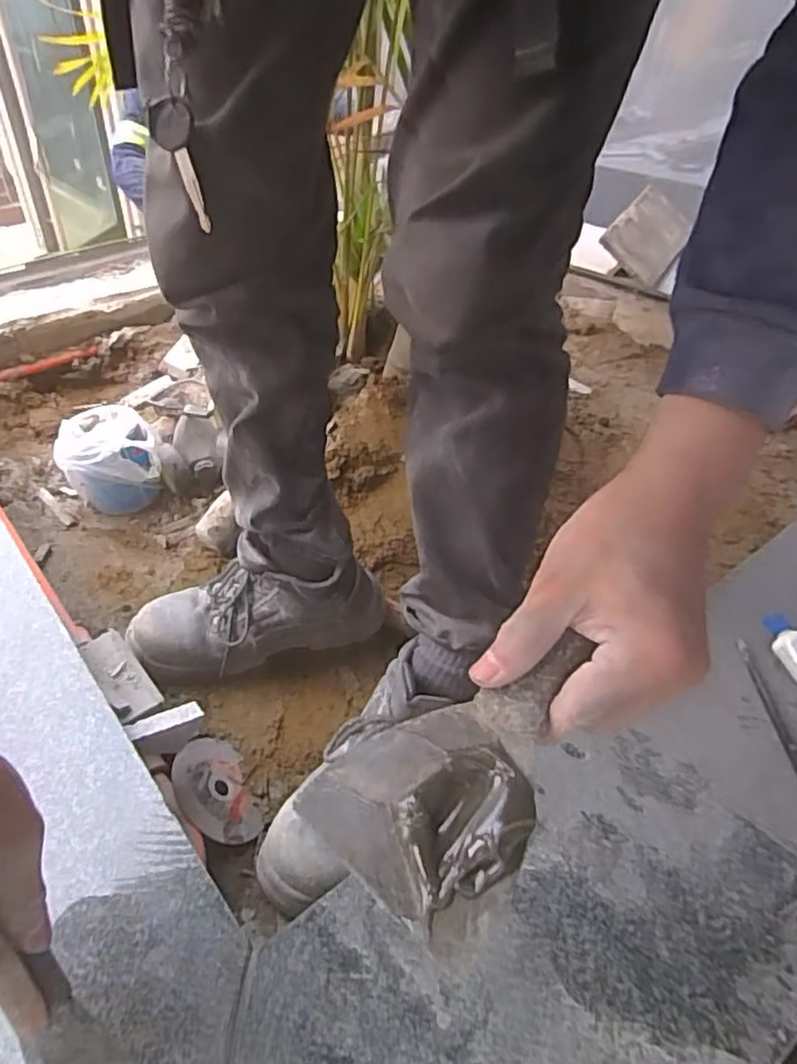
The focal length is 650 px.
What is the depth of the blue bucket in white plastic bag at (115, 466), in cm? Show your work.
Opposite edges: (113, 403), (113, 516)
Actual size: about 16.9 cm
Size in pixels = 516 - 403 = 113 px
Distance from the camera = focal length * actual size / size in pixels = 650 * 16.9 / 113 = 97.2 cm
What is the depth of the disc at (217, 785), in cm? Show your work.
Opposite edges: (195, 738), (236, 846)
Actual size: about 10.9 cm
Size in pixels = sqrt((236 - 195)^2 + (846 - 738)^2) = 116 px
Distance from the camera = focal length * actual size / size in pixels = 650 * 10.9 / 116 = 61.1 cm
